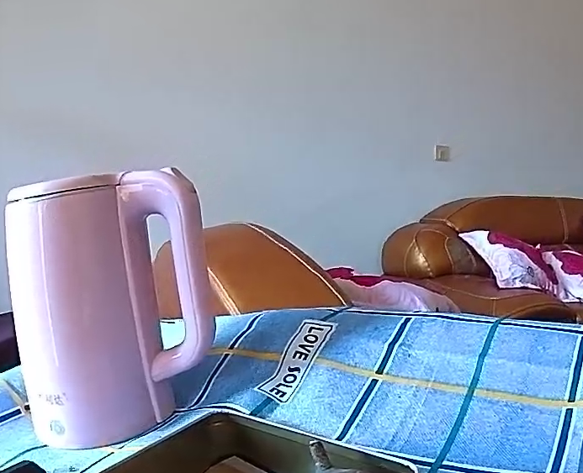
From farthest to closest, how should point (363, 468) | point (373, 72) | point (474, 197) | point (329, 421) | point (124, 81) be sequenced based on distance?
point (474, 197)
point (373, 72)
point (124, 81)
point (329, 421)
point (363, 468)

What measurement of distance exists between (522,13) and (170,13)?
7.019ft

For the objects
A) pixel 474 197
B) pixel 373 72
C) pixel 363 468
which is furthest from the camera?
pixel 474 197

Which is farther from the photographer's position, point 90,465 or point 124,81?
point 124,81

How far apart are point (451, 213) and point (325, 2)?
131.9 cm

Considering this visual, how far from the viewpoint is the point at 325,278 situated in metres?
1.25

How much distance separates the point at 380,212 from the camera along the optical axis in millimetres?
2690

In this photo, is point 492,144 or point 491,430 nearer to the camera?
point 491,430

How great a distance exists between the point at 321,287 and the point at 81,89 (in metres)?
1.62

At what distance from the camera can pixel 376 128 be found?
2.65 metres

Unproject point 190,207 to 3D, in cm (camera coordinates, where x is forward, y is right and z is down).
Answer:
(39.5, -7.8, -2.5)

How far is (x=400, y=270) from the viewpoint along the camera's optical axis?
2509 mm

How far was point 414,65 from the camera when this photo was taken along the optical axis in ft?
8.88

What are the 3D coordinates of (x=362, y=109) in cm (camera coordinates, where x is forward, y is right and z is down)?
(261.9, 33.5, -66.8)

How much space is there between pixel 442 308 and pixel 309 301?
1.963ft

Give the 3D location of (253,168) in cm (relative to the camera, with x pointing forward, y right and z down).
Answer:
(244.6, -18.4, -32.7)

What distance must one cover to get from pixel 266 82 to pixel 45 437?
7.361 feet

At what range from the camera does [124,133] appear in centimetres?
222.5

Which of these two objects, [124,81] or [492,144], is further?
[492,144]

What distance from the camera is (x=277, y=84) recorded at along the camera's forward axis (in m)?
2.46

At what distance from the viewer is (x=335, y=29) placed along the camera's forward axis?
2540 mm

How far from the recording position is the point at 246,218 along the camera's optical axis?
2445 mm

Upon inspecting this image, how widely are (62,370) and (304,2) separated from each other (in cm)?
248.0
